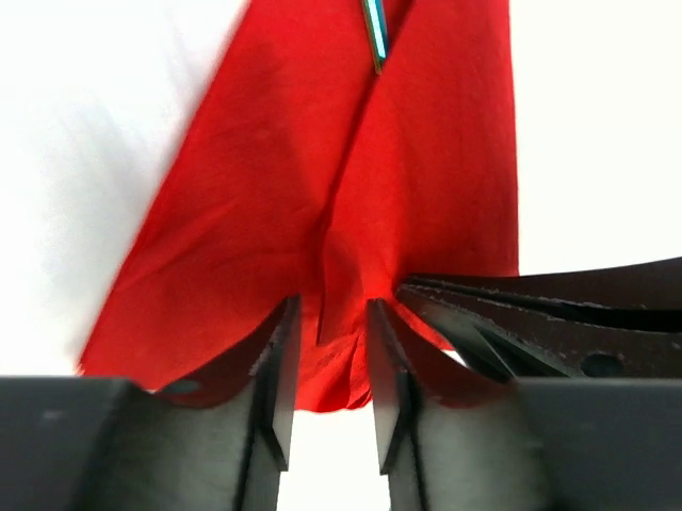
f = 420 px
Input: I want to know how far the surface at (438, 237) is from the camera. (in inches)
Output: 6.4
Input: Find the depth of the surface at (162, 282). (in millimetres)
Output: 128
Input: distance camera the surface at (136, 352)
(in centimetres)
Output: 13.4
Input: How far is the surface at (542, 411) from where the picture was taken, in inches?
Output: 1.3
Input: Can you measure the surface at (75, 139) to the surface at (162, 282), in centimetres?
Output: 4.6
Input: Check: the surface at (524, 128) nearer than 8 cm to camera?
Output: no
